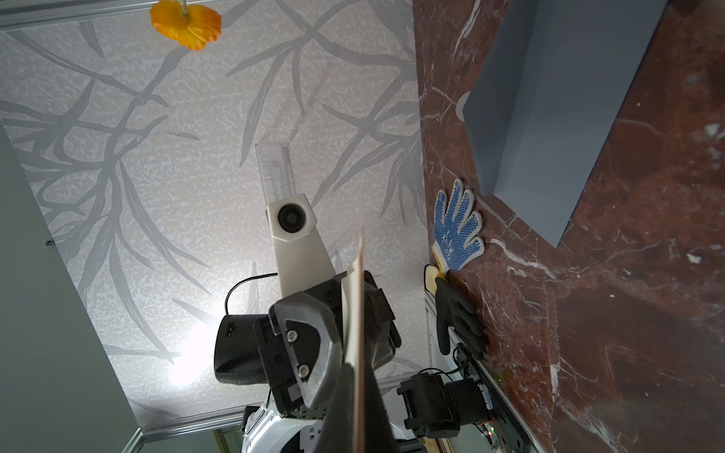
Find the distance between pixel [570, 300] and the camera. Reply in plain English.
Roughly 25.7 centimeters from the viewpoint.
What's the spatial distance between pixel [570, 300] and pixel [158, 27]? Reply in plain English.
Estimated: 53.2 centimeters.
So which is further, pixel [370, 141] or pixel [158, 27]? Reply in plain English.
It would be pixel [370, 141].
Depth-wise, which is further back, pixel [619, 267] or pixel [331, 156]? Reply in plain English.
Pixel [331, 156] is the more distant one.
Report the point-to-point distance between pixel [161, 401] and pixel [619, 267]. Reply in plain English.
The distance is about 109.1 centimeters.
